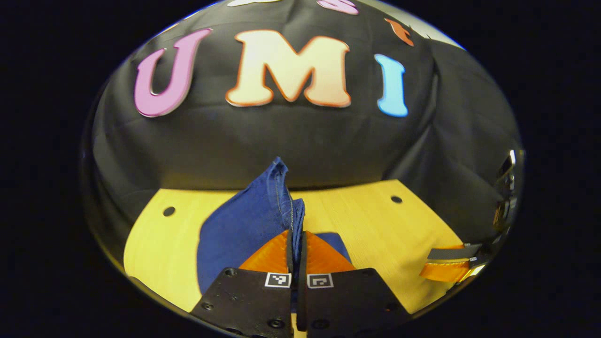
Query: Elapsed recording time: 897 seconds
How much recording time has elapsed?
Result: 897 seconds
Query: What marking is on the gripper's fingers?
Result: Each finger has a small black-and-white square marker.
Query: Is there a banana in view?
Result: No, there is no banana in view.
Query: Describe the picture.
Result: A gripper holds a piece of blue cloth over a yellow wood surface, with colorful letters on a dark fabric backdrop behind it.
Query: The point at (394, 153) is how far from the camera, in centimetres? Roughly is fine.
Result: around 54 cm
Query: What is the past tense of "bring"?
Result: Brought
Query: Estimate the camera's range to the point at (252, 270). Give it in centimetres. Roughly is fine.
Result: around 7 cm
